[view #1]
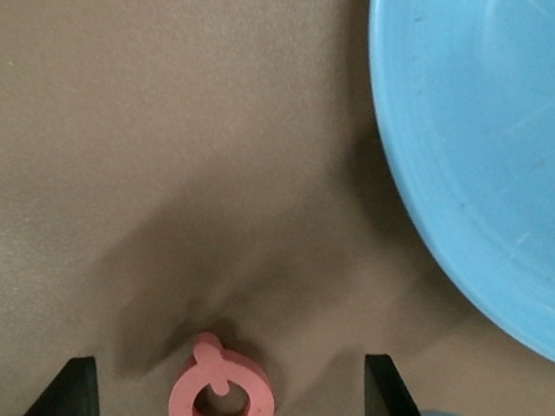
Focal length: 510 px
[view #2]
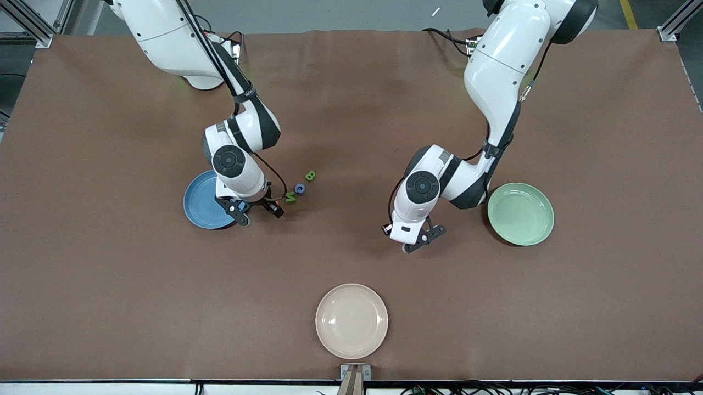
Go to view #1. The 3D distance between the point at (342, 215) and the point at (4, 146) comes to 4 inches.
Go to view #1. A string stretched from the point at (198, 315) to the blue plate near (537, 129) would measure 5 inches.
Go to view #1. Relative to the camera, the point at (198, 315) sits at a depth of 6 inches.
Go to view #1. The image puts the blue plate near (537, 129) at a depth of 6 inches.
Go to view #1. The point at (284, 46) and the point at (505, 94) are 3 inches apart.
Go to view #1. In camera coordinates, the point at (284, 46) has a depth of 6 inches.
